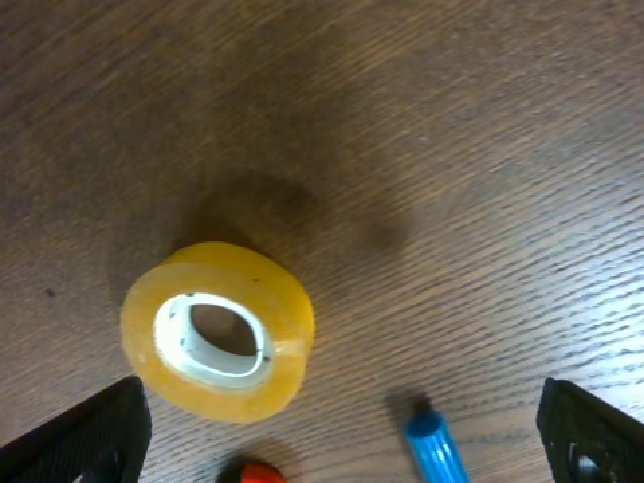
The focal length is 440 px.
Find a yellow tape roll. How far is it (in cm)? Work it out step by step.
Location: (234, 388)
Opposite edges: (125, 299), (306, 360)
Span in the image = √((306 − 125)² + (360 − 299)²) = 191 px
Actual span ≈ 5.6 cm
Distance from the camera = focal length × actual span / span in the image = 440 × 5.6 / 191 = 12.9 cm
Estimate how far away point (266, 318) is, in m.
0.124
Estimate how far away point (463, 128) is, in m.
0.124
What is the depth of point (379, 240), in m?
0.135
